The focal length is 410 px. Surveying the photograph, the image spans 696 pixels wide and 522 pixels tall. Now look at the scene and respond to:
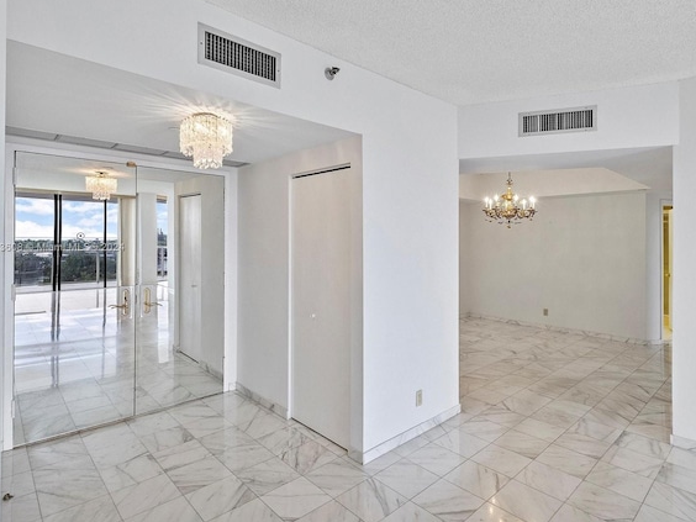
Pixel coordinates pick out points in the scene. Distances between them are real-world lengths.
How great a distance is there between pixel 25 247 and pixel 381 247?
106 inches

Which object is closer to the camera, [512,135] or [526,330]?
[512,135]

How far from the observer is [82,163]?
3385 mm

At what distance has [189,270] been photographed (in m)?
4.27

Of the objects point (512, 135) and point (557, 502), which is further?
point (512, 135)

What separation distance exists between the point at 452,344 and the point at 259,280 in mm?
1891

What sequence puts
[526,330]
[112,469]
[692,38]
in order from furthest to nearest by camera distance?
[526,330] → [112,469] → [692,38]

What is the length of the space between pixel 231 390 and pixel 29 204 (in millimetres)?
2417

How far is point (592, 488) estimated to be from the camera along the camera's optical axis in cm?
259

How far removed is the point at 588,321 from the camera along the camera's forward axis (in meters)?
6.72

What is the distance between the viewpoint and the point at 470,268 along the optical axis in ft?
28.0

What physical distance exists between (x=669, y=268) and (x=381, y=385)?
697 cm

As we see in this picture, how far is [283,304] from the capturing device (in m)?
3.66

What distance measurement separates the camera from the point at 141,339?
3.84 meters

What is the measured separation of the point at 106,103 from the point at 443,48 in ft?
6.60

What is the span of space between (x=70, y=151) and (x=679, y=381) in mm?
5082

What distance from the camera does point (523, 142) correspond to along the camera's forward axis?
3.43 m

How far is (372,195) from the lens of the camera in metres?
2.92

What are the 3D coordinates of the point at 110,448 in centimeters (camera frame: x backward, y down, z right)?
(-317, 141, -178)

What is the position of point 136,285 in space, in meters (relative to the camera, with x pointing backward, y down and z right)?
(-3.80, 0.22, -1.93)

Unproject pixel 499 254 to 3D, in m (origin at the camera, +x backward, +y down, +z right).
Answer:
(-7.97, -0.13, 3.01)

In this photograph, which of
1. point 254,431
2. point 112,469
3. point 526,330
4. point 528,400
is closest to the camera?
point 112,469

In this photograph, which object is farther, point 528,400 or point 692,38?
point 528,400
